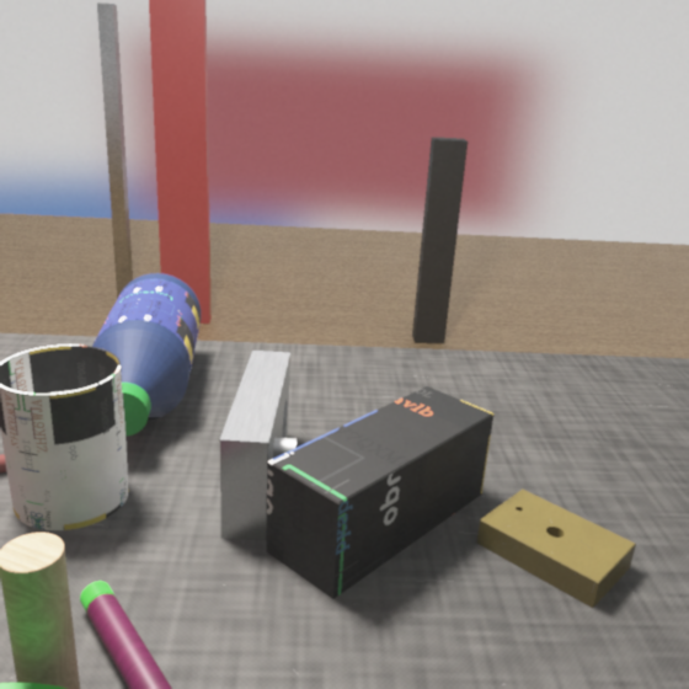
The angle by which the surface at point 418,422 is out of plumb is 90°.
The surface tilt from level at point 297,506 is 90°.
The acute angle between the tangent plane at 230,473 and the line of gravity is 0°.
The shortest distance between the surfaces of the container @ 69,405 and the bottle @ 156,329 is 5 mm.
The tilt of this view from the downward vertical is 68°.
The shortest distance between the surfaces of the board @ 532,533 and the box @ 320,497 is 24 mm.
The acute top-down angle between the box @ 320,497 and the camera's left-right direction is 47°.
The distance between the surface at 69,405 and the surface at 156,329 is 130 mm.
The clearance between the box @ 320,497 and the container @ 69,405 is 91 mm.
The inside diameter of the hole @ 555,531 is 9 mm.
